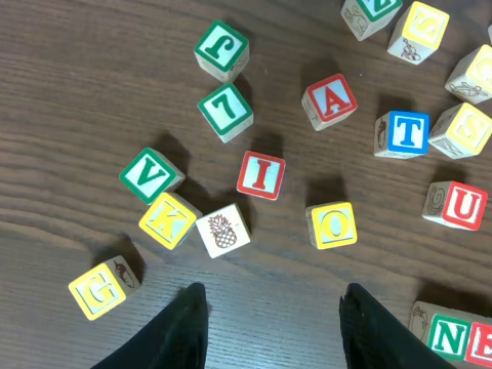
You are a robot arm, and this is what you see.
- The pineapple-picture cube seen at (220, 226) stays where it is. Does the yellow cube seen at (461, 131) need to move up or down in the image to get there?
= down
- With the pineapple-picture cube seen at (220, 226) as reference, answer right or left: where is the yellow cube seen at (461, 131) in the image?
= right
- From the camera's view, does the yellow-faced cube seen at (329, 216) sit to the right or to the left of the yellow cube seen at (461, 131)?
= left
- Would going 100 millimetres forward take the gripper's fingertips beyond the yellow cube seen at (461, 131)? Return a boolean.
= False
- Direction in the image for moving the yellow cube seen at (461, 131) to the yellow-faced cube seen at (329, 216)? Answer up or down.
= down
